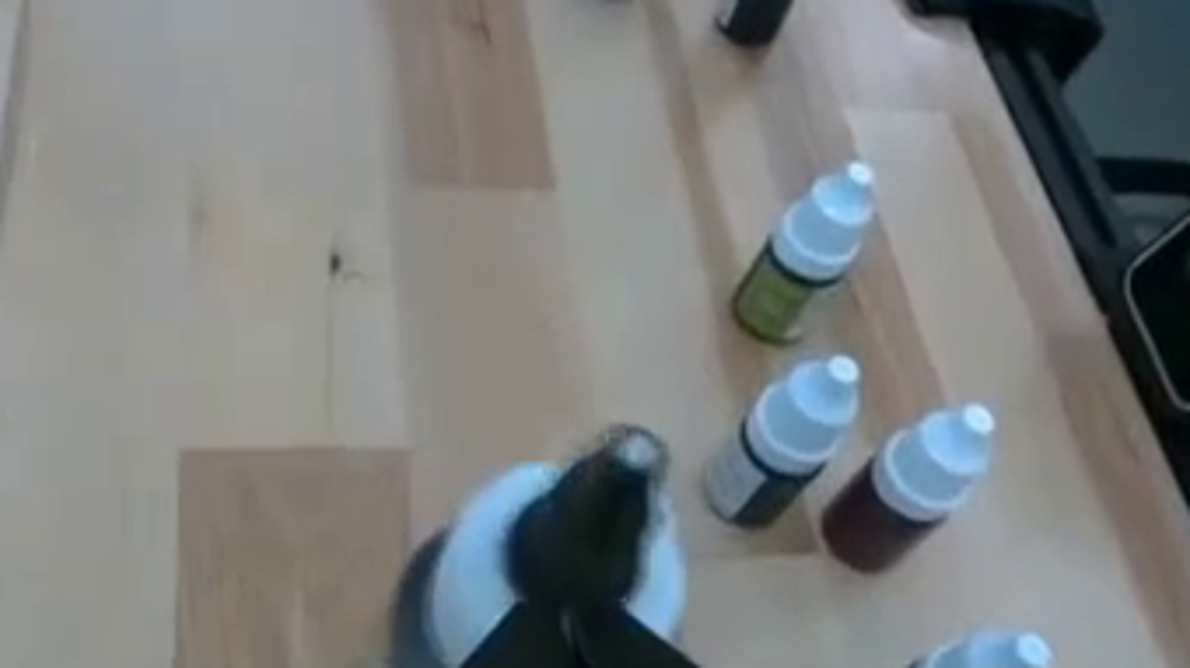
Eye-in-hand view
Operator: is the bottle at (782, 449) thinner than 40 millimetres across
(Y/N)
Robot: Y
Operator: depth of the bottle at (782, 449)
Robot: approximately 219 millimetres
